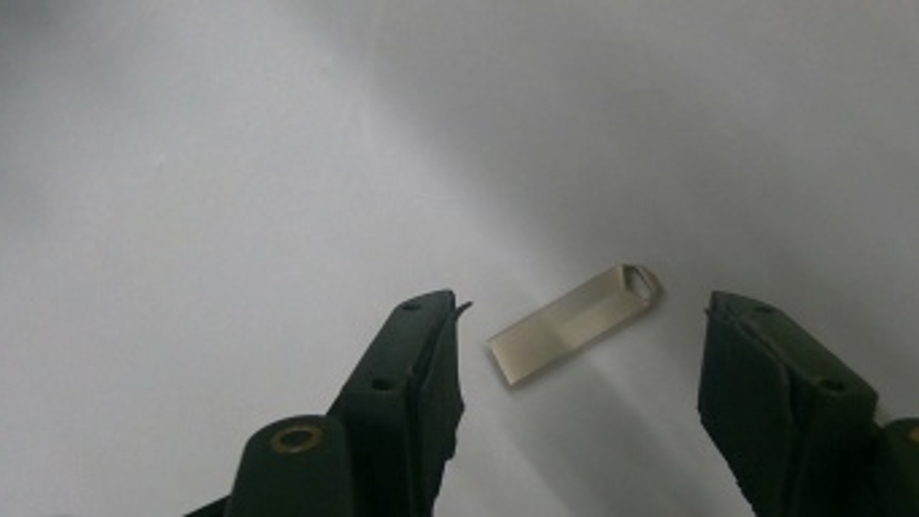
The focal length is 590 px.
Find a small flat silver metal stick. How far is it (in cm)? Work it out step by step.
Pixel: (578, 324)
Opposite edges: (496, 366), (652, 276)
Apparent span = sqrt((652 - 496)^2 + (366 - 276)^2) = 180 px
Actual span: about 4.1 cm
Distance from the camera = focal length * actual span / apparent span = 590 * 4.1 / 180 = 13.4 cm
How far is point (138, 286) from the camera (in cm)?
15.5
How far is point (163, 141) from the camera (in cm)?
16.9
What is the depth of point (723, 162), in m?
0.14
